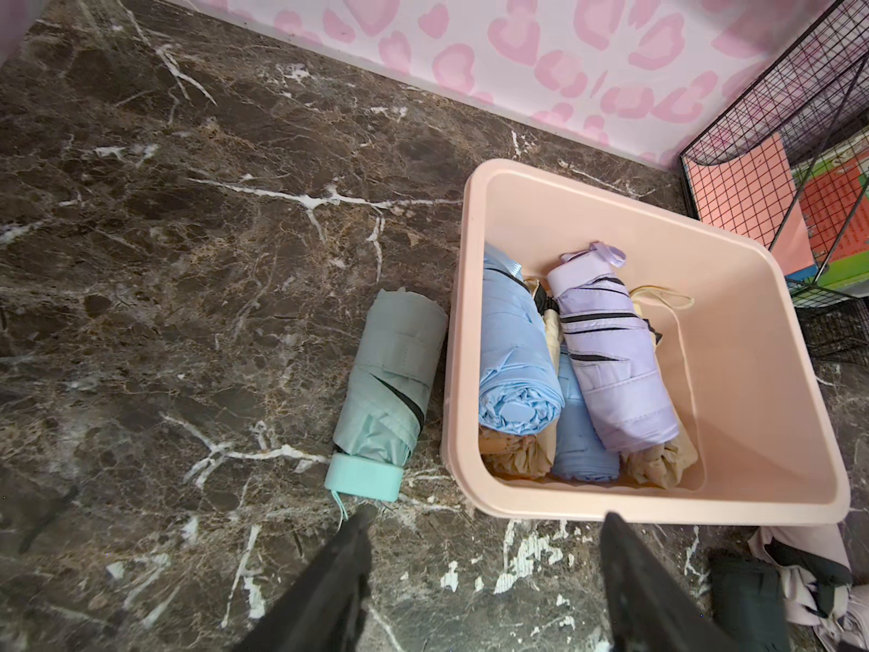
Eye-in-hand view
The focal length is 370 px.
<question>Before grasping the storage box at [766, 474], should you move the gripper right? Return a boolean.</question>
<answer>true</answer>
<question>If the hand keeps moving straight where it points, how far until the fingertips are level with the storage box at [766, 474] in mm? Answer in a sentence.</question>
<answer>I'd say 152 mm.</answer>
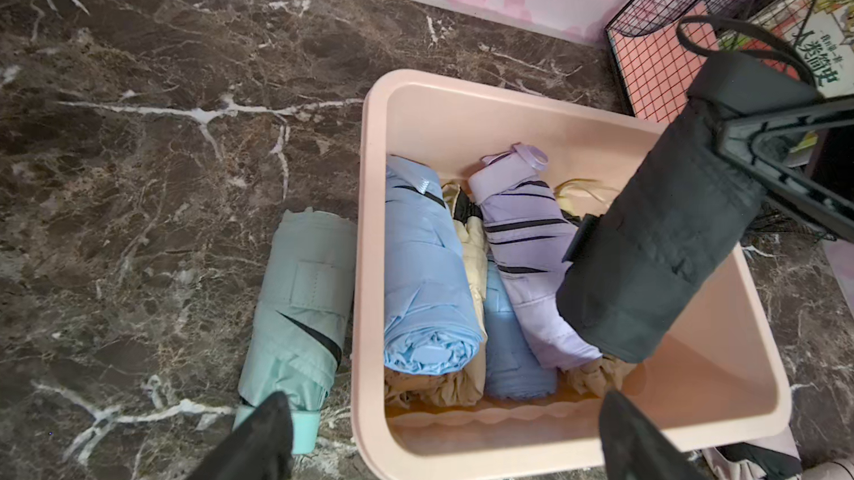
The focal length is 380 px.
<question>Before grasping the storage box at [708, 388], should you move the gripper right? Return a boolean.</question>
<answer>true</answer>
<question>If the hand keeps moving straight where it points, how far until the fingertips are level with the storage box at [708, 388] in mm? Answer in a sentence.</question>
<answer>I'd say 132 mm.</answer>
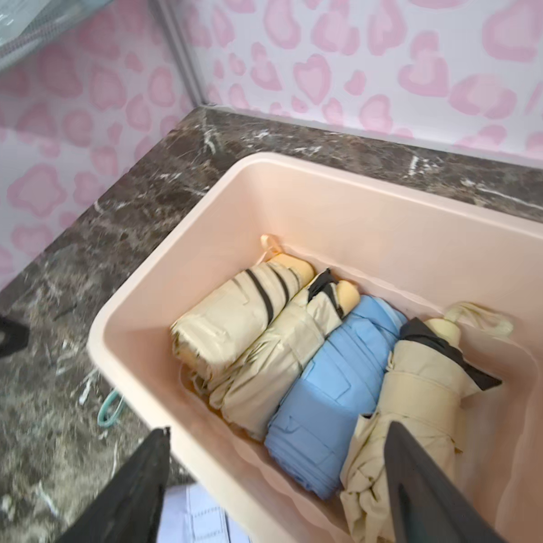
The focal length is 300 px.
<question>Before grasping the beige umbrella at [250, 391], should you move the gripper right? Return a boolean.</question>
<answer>false</answer>
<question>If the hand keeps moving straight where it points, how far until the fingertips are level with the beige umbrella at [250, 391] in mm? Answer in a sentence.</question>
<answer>I'd say 123 mm.</answer>
